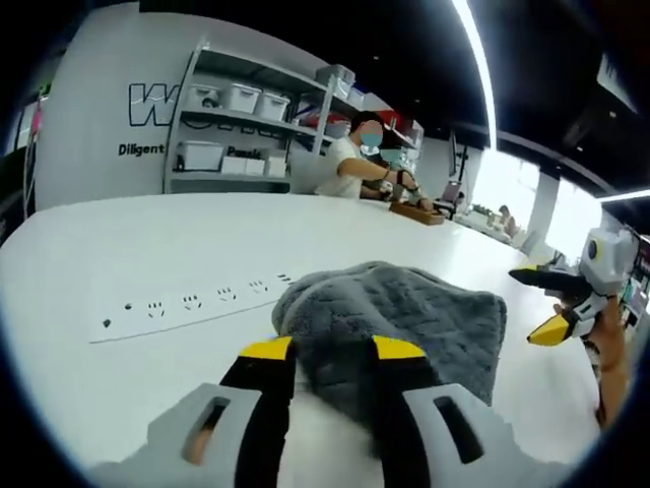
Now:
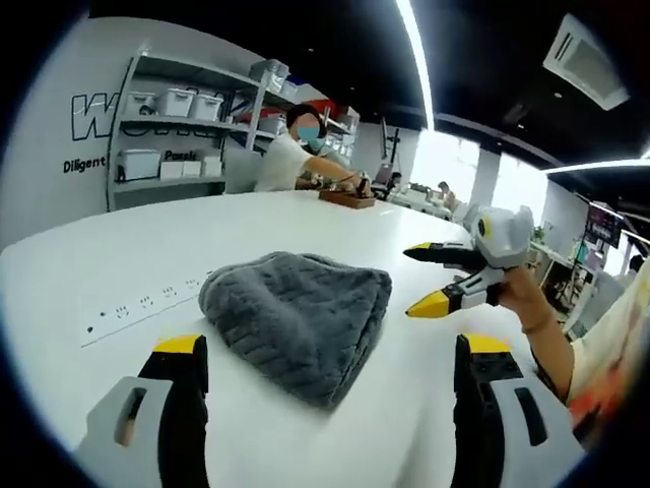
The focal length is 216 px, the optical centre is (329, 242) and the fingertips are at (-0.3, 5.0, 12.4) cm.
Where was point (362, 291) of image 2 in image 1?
[491, 321]
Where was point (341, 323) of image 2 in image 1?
[477, 363]
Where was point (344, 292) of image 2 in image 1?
[465, 320]
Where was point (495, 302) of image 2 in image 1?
[587, 334]
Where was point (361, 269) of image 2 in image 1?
[478, 293]
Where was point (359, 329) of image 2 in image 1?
[493, 370]
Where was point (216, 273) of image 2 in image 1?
[306, 282]
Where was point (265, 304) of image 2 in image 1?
[383, 333]
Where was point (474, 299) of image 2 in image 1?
[585, 326]
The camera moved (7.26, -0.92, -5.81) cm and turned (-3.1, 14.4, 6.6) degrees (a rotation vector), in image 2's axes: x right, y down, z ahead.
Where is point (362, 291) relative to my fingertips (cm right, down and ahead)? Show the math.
Match in image 1: (491, 321)
Lens distortion: too large to triangulate
Depth by eye ≈ 24.5 cm
Right of the camera ≈ 3.9 cm
Down from the camera ≈ 5.7 cm
From the fingertips = (right, down, depth) − fingertips = (3.9, 5.7, 24.5) − (-0.3, 5.0, 12.4) = (4.2, 0.7, 12.1) cm
Would the fingertips close on that exact spot? no
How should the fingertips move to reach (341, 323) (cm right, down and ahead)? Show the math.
Match in image 1: (477, 363)
Lens distortion: too large to triangulate
Depth by eye ≈ 20.1 cm
Right of the camera ≈ 1.2 cm
Down from the camera ≈ 7.9 cm
From the fingertips = (right, down, depth) − fingertips = (1.2, 7.9, 20.1) − (-0.3, 5.0, 12.4) = (1.5, 2.9, 7.7) cm
Would the fingertips close on that exact spot? no
